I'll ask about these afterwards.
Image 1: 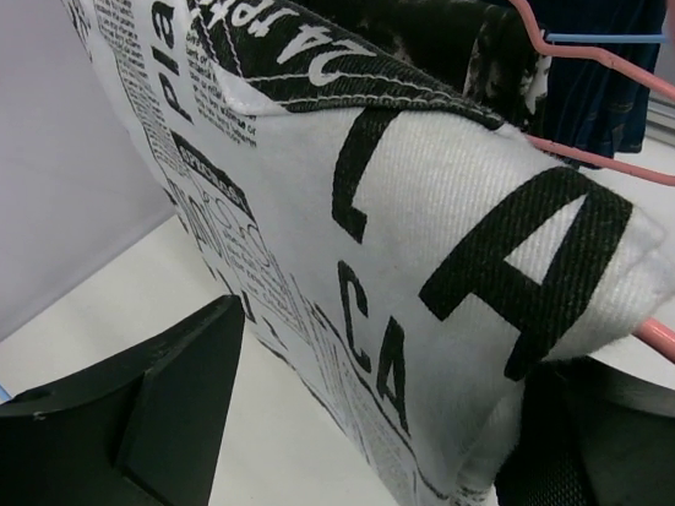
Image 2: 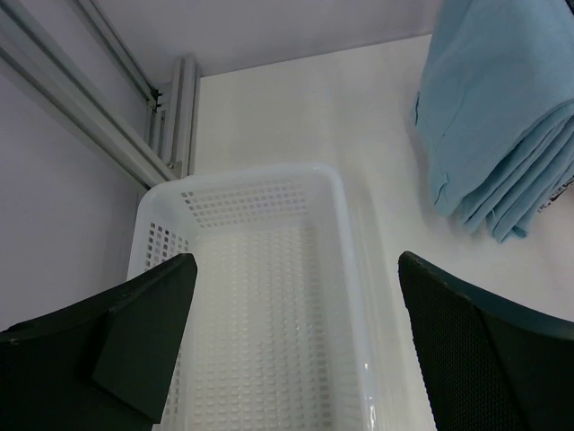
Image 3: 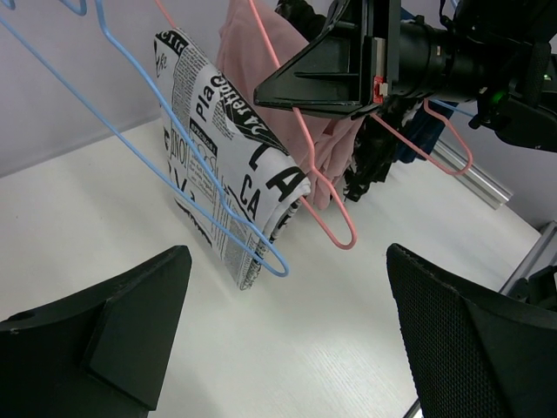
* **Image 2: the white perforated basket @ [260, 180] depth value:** 45.4 centimeters.
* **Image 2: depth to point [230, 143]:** 61.3 centimeters.
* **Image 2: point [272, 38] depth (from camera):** 65.0 centimeters.
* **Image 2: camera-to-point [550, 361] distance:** 5.9 centimeters.
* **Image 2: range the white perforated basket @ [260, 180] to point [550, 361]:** 41.0 centimeters.
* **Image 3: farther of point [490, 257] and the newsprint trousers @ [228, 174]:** Point [490, 257].
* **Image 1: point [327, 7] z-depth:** 35.7 centimeters.
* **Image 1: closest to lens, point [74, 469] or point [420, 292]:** Point [74, 469].
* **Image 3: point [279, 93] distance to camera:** 25.4 centimeters.
